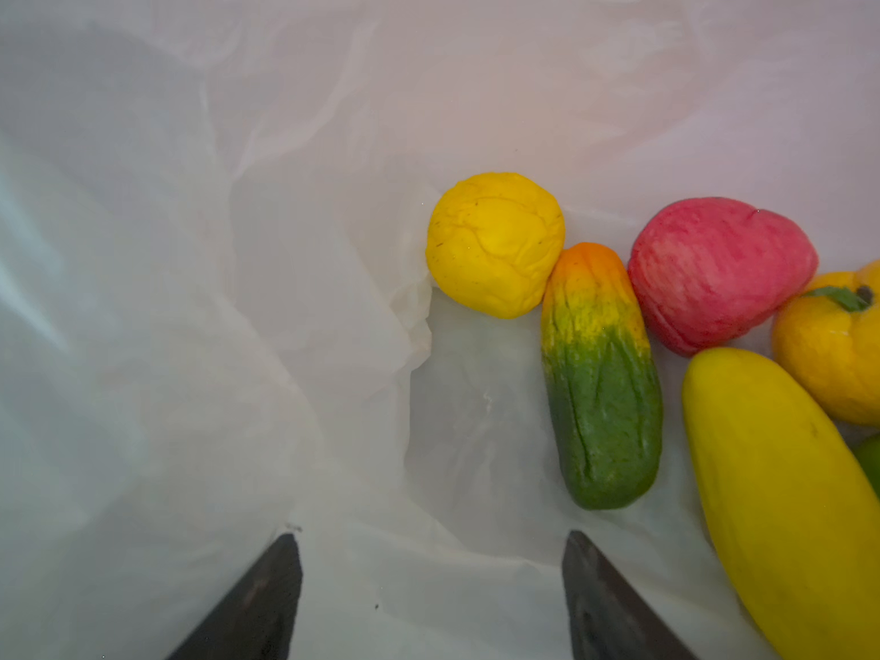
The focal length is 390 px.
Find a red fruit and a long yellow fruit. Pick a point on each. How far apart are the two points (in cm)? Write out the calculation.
Red fruit: at (724, 258), depth ≈ 15.8 cm
Long yellow fruit: at (812, 551), depth ≈ 12.9 cm
Difference in the image plane ≈ 9.8 cm
Depth difference = 15.8 − 12.9 = 2.9 cm
Straight-line distance = √(difference in the image plane² + depth difference²) = √(9.8² + 2.9²) = 10.2 cm
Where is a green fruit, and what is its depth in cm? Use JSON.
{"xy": [598, 365], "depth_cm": 17.3}
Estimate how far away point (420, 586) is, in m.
0.182
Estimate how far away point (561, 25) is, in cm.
33.9
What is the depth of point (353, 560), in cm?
19.0
